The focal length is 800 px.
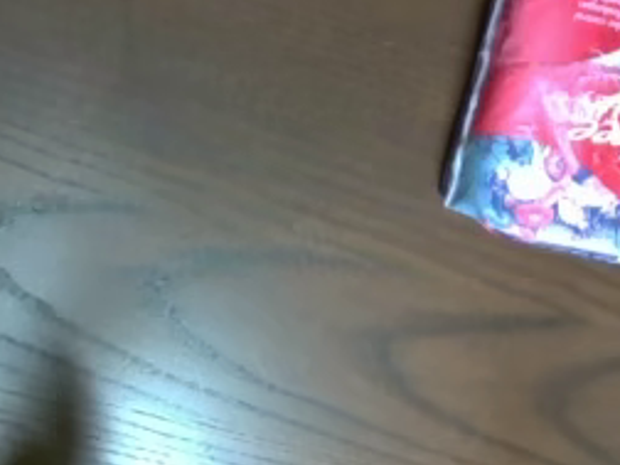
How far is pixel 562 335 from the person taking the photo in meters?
0.408

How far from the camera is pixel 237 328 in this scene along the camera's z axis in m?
0.376

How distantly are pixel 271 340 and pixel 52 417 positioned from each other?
0.111m

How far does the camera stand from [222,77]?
0.349m

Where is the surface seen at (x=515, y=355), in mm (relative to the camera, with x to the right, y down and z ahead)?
(100, 61, 406)

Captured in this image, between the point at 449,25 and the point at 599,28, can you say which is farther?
the point at 449,25

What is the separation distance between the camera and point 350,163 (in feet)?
1.209

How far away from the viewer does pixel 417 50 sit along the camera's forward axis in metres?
0.362

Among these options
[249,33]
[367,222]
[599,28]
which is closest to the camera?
[599,28]

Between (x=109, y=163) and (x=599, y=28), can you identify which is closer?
(x=599, y=28)

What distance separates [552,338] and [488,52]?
0.150 m

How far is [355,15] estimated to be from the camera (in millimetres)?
354

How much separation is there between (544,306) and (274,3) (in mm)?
195

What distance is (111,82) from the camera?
340mm

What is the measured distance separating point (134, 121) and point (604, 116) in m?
0.191

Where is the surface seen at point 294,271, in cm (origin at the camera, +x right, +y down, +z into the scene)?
(-0.8, 1.8, 37.5)

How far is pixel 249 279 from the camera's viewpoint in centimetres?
37.2

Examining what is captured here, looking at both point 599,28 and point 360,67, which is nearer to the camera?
point 599,28

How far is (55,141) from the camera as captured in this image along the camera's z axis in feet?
1.119

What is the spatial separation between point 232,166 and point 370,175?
0.063 metres

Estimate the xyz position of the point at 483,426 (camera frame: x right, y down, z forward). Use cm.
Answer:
(8.6, 9.8, 41.2)

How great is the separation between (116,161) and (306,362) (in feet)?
0.432

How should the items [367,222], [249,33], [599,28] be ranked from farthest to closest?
1. [367,222]
2. [249,33]
3. [599,28]
